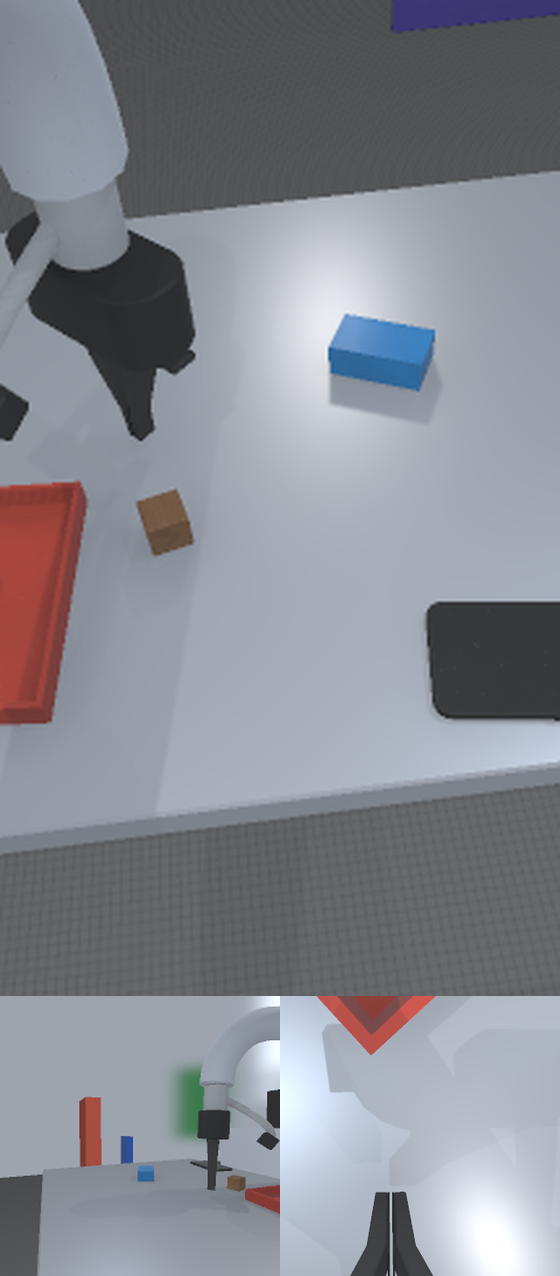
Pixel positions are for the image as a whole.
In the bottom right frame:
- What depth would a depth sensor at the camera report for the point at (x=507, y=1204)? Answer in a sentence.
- The estimated depth of the point at (x=507, y=1204) from the camera is 5.9 inches.
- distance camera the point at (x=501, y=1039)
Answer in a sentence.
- From the viewpoint of this photo, the point at (x=501, y=1039) is 4.3 inches away.
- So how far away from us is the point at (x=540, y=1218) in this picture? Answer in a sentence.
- The point at (x=540, y=1218) has a depth from the camera of 6.2 inches.
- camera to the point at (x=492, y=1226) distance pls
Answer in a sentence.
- Along the camera's viewing axis, the point at (x=492, y=1226) is 6.2 inches out.
